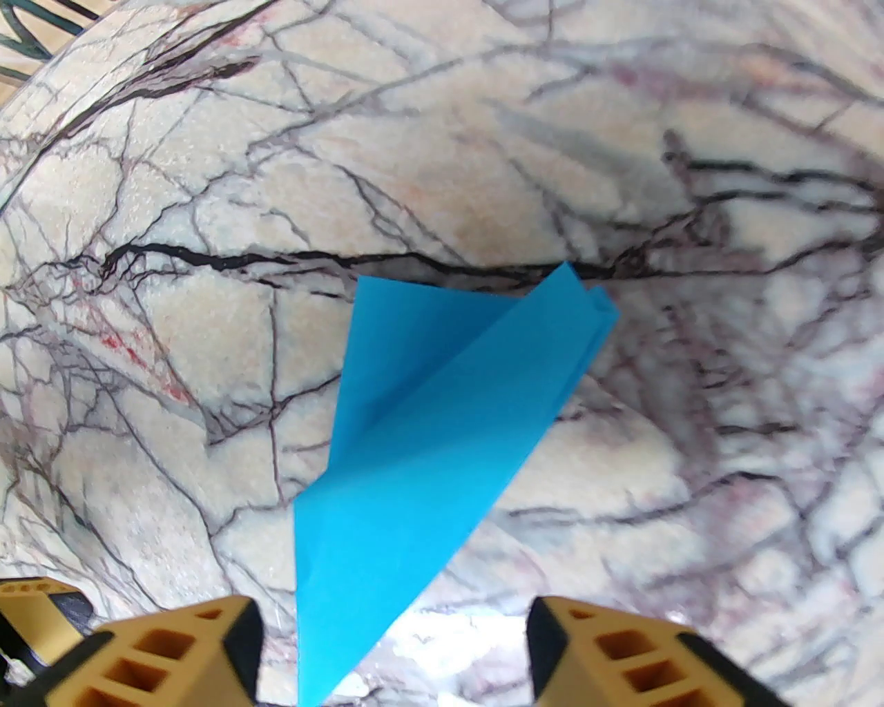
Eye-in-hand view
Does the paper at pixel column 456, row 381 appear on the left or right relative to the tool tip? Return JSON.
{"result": "right"}

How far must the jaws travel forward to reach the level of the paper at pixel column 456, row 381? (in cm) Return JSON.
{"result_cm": 6.5}

